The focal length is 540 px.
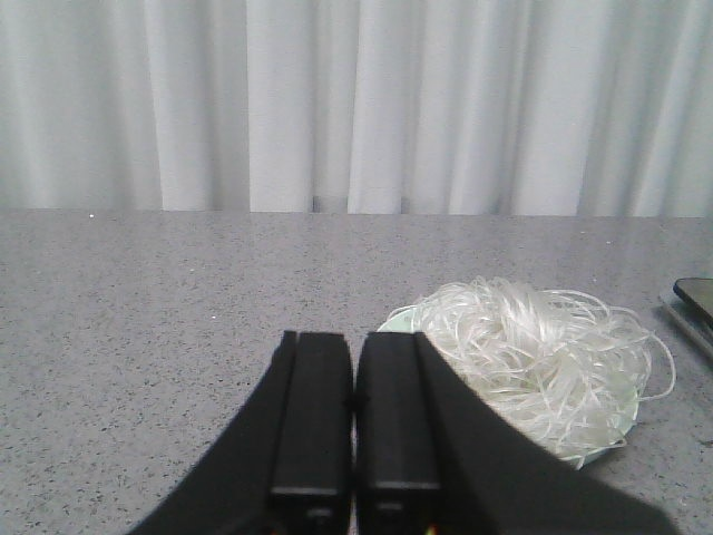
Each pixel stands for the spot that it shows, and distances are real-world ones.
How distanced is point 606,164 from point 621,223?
91mm

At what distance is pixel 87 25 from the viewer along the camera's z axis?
65.5cm

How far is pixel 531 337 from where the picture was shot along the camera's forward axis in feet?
1.145

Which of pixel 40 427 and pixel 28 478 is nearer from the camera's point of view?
pixel 28 478

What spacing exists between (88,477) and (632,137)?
2.438 ft

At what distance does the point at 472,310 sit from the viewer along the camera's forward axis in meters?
0.373

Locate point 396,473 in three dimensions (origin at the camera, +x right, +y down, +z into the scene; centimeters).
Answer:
(0.5, 3.2, 7.7)

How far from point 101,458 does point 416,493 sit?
31.3 centimetres

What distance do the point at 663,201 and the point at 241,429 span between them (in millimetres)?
838

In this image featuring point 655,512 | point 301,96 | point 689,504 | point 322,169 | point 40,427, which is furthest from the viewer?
point 322,169

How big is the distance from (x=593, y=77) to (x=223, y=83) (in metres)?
0.468

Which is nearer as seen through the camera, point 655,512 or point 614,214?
point 655,512

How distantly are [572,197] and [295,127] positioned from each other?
15.23 inches

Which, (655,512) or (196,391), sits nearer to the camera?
(655,512)

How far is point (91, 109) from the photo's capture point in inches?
27.43

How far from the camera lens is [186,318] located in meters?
0.478

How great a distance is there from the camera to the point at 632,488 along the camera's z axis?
319 millimetres

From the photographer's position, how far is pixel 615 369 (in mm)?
342

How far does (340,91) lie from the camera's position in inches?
27.70

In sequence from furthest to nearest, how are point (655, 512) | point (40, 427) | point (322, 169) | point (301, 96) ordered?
point (322, 169) → point (301, 96) → point (40, 427) → point (655, 512)

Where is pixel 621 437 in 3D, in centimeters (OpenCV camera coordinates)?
(15.9, 11.7, 33.3)

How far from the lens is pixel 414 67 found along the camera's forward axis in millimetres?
699

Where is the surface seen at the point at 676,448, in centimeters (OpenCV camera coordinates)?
(20.2, 13.0, 34.9)
